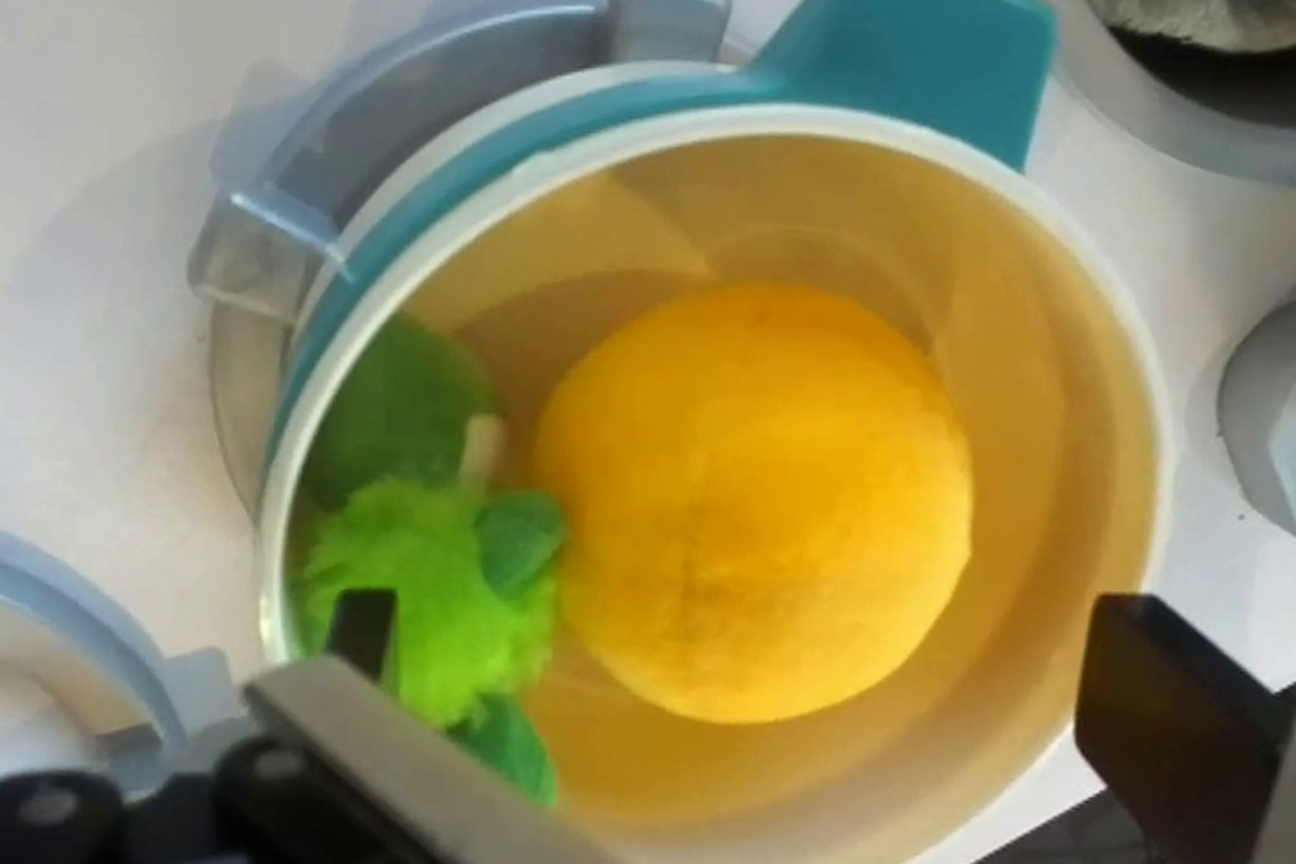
Am I right that the orange-yellow plush toy located at 751,464 is wider than 3 centimetres? True or false? -> True
What depth does the camera see the orange-yellow plush toy located at 751,464 at? Use centimetres. -> About 17.0 centimetres
